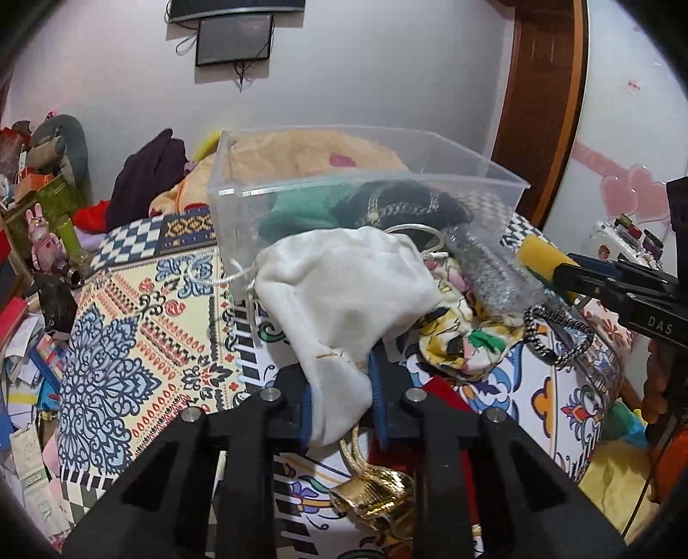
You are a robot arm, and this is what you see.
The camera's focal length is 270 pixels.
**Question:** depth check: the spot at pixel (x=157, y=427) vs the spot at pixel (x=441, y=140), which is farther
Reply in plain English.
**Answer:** The spot at pixel (x=441, y=140), by depth.

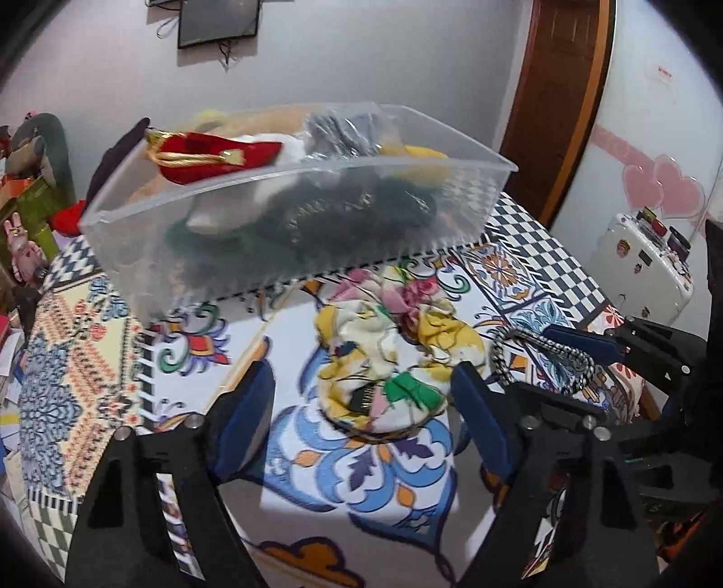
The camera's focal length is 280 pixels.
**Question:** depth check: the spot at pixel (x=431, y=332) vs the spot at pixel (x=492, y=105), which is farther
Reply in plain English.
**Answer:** The spot at pixel (x=492, y=105), by depth.

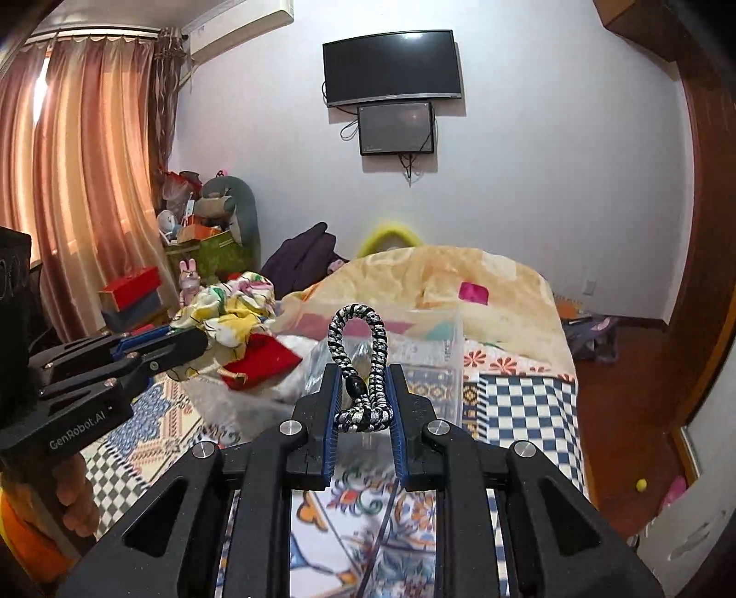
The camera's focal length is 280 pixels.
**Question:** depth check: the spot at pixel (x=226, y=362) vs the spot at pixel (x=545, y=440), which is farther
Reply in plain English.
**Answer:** The spot at pixel (x=545, y=440), by depth.

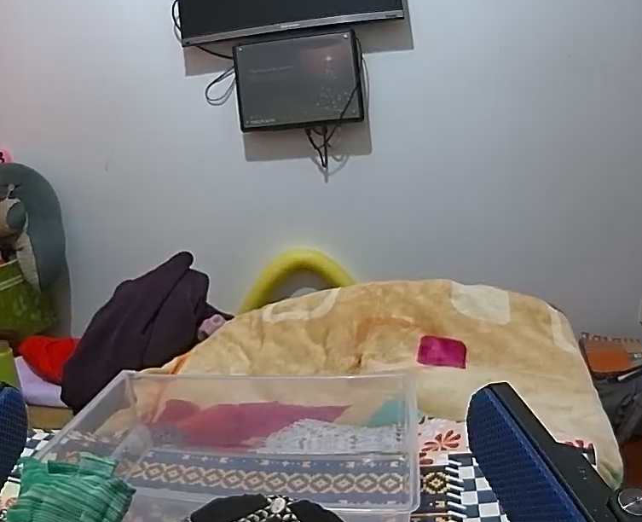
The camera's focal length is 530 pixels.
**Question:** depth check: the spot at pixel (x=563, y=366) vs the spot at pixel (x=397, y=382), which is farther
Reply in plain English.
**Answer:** The spot at pixel (x=563, y=366), by depth.

